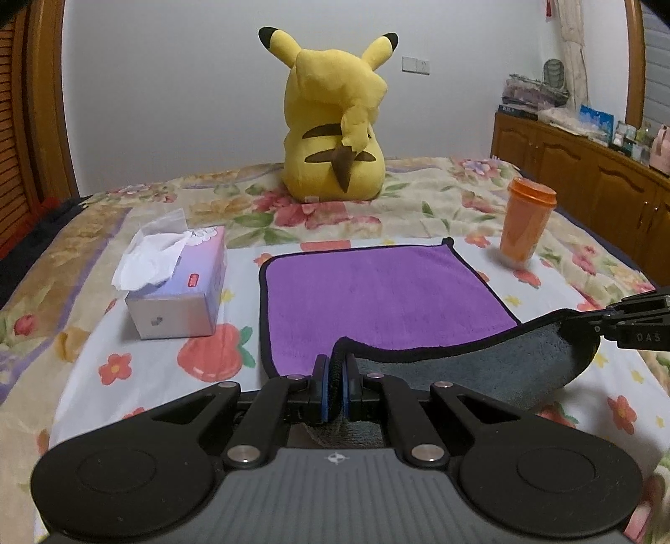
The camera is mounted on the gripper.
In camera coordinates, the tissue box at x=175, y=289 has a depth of 26.5 cm.
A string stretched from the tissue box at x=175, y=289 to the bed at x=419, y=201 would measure 56.0 cm.
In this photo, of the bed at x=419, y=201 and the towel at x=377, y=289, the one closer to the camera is the towel.
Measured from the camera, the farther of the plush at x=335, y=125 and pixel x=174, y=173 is pixel x=174, y=173.
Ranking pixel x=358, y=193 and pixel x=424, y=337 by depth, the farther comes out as pixel x=358, y=193.
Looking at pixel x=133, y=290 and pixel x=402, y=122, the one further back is pixel x=402, y=122.
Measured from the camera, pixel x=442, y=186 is 77.1 cm away.
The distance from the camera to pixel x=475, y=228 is 57.2 cm.
